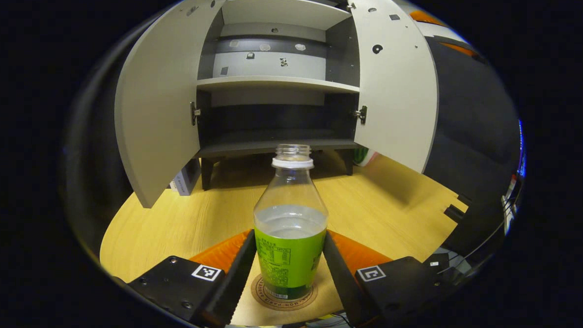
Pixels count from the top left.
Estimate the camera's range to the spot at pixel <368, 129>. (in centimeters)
38.3 centimeters.
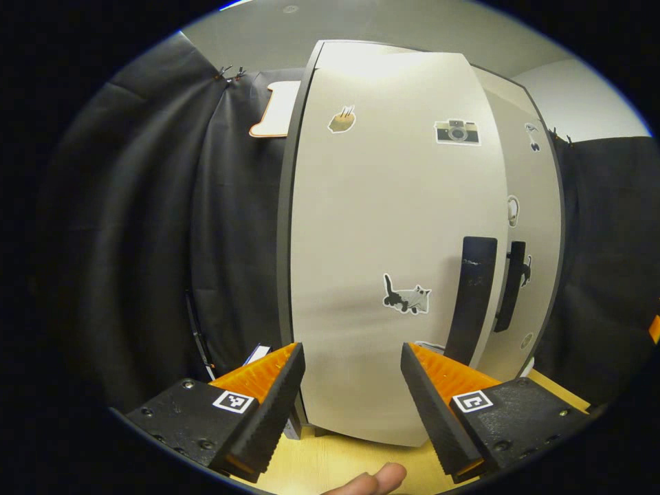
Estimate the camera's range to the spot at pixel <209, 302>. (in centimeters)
62.7 centimeters.
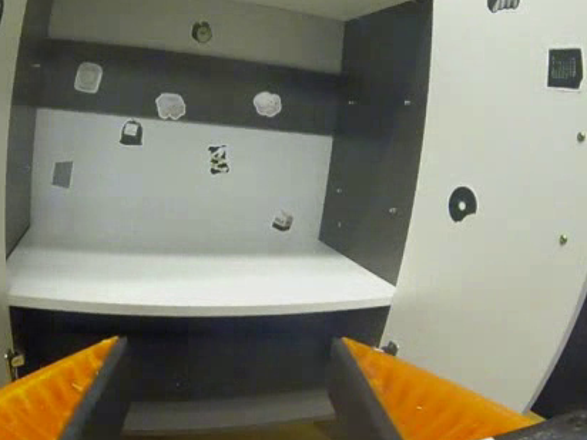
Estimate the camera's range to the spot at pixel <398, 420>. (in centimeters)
10.3 centimeters.
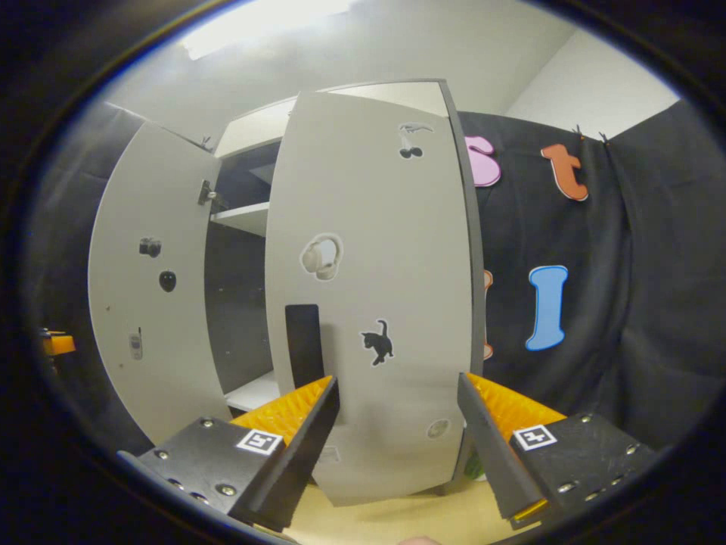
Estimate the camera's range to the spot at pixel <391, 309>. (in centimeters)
29.0 centimeters.
